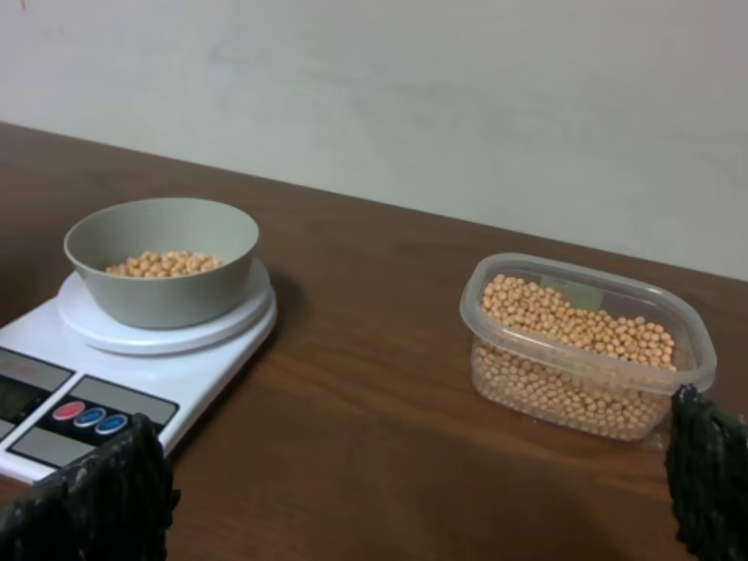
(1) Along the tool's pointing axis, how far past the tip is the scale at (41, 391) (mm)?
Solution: 163 millimetres
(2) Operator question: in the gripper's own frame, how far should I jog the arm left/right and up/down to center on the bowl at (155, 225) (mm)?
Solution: 187 millimetres to the left / 49 millimetres down
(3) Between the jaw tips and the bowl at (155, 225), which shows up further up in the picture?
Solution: the bowl at (155, 225)
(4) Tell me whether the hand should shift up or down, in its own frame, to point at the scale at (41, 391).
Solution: down
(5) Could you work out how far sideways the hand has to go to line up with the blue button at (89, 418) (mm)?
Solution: 175 millimetres to the left
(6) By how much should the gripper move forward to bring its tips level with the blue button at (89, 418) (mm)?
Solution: 148 millimetres
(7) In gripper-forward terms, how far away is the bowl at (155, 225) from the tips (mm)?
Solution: 287 millimetres
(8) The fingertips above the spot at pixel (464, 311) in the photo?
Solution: no
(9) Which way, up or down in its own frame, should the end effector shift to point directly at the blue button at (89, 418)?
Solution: down
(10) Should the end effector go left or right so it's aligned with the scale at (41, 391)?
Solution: left
